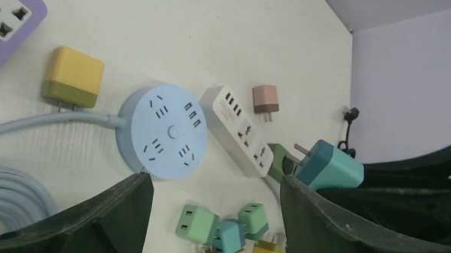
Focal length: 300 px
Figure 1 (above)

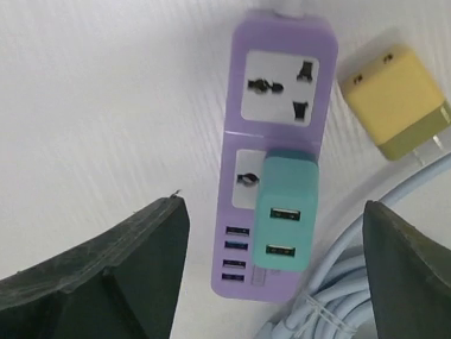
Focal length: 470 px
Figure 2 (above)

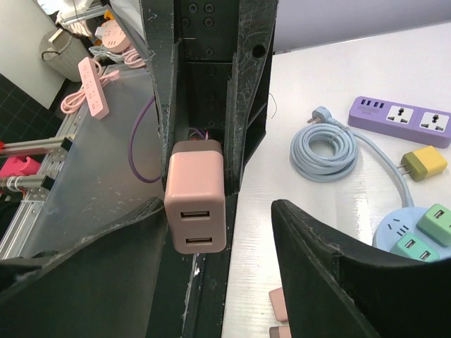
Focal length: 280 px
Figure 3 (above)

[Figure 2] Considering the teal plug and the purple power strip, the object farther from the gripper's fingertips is the purple power strip.
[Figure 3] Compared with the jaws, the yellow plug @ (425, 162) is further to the right in the image.
